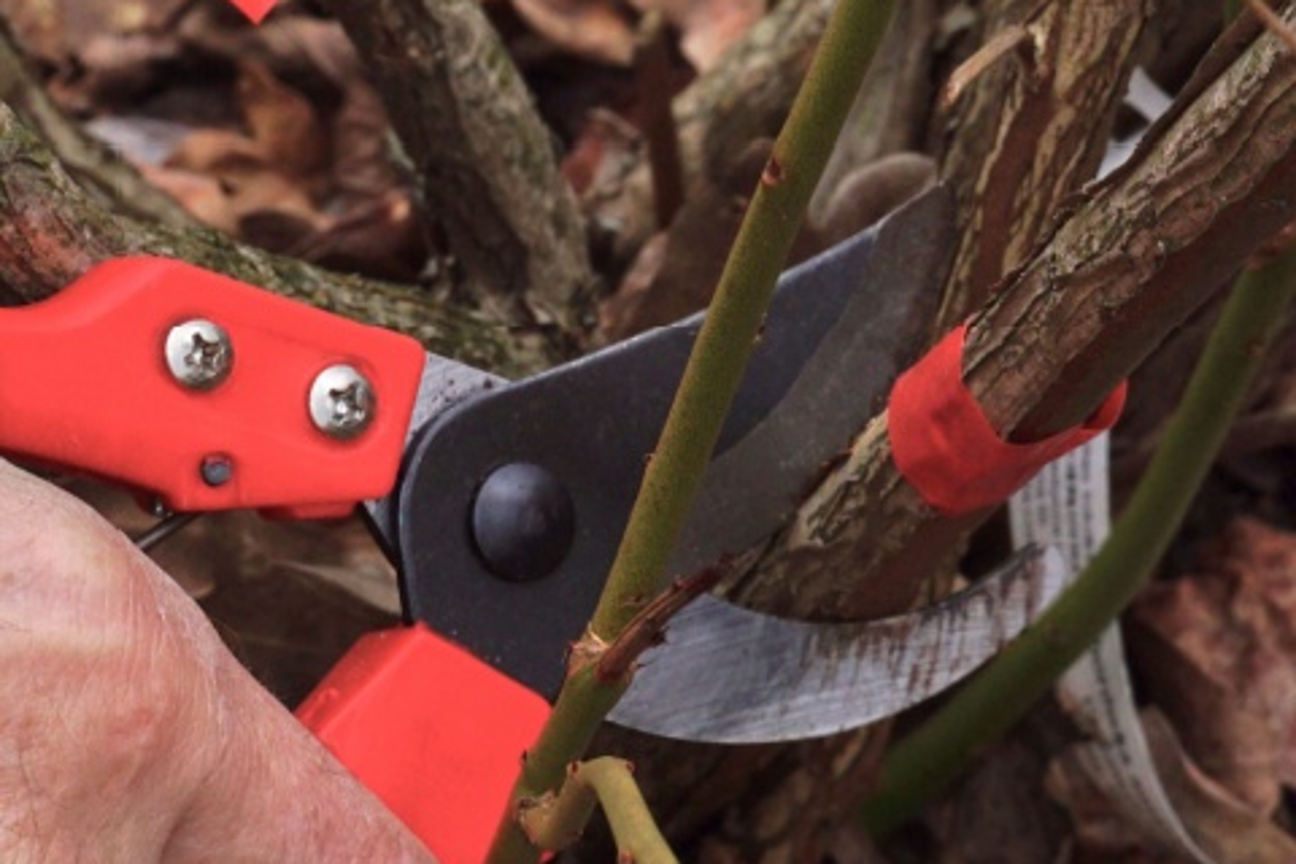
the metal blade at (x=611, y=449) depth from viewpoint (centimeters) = 53.1
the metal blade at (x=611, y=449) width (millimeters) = 35
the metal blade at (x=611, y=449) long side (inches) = 3.7
